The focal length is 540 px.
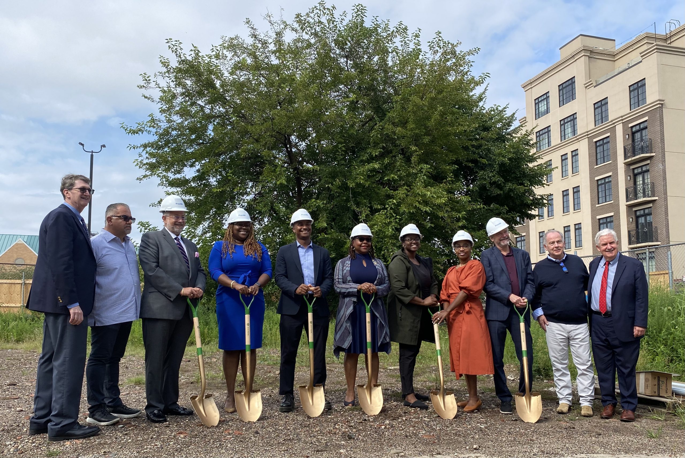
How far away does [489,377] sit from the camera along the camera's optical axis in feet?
27.5

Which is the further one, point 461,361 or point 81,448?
point 461,361

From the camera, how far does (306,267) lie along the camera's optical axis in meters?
6.14

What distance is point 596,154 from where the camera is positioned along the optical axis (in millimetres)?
36438

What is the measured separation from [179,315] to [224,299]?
20.2 inches

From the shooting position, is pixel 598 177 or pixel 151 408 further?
pixel 598 177

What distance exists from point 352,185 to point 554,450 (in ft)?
41.0

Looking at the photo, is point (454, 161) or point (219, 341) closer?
point (219, 341)

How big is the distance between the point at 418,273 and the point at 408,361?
0.99 metres

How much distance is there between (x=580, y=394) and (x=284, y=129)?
1271 cm

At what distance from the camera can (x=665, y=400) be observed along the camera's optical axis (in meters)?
6.03

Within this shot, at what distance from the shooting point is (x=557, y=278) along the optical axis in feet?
19.7

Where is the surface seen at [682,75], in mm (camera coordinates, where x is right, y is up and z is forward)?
(20140, 9107, 31969)

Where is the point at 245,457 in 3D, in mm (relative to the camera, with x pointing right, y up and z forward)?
(-771, -1822, 4301)

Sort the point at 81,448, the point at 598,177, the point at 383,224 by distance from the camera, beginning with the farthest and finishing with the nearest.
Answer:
1. the point at 598,177
2. the point at 383,224
3. the point at 81,448

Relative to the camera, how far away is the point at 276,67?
17.5 metres

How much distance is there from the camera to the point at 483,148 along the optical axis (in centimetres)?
2156

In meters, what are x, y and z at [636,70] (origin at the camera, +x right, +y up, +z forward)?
(18.09, 9.78, 33.22)

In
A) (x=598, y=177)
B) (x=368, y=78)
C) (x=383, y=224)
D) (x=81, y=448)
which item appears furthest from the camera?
(x=598, y=177)

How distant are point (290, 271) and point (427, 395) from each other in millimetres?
2397

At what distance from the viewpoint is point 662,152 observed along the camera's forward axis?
3172 cm

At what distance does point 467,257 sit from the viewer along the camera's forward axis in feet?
19.9

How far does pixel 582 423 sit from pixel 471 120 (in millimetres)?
16109
